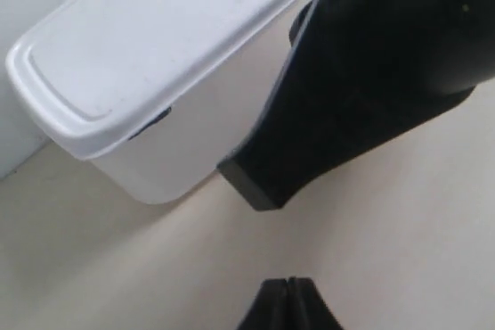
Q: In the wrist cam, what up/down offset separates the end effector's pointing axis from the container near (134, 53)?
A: Offset is 2.4in up.
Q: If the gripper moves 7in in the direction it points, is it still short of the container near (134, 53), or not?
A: no
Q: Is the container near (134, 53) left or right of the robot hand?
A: Left, I think.
